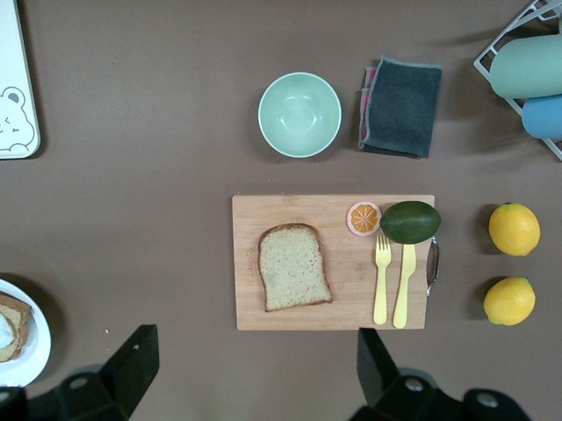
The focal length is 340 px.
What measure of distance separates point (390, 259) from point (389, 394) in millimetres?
479

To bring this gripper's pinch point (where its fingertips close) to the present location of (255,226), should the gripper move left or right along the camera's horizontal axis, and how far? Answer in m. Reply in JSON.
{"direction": "left", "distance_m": 0.034}

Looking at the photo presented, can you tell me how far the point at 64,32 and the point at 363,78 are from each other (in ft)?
1.541

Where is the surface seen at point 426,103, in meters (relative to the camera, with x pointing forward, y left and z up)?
(0.518, -0.220, 0.167)

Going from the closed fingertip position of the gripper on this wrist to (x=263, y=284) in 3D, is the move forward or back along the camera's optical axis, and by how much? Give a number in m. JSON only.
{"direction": "forward", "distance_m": 0.404}

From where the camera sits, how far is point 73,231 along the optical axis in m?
0.579

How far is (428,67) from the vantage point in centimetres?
51.0

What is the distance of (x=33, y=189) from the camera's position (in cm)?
56.7

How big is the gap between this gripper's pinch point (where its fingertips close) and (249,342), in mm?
485

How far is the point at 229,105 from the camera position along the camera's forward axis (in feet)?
1.770

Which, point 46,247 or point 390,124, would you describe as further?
point 46,247

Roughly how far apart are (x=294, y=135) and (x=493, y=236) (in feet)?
1.185

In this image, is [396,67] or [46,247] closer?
[396,67]

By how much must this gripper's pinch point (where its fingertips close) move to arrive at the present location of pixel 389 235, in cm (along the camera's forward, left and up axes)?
(35.4, -17.3, 2.4)

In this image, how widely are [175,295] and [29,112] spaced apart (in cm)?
37.9

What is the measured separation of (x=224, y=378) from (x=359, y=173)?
446 mm

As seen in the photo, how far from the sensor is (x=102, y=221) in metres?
0.576

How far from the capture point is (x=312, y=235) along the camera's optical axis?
1.796 feet

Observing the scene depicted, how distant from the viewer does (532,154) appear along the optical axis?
54.8 centimetres

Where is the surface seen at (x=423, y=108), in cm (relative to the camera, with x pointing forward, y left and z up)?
(51.9, -21.6, 15.9)

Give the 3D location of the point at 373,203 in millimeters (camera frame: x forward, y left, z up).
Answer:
(548, -146, 14)

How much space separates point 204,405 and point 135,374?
602 millimetres

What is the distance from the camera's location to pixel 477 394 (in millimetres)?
99

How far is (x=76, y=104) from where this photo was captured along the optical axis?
0.541 m

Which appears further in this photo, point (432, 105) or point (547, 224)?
point (547, 224)
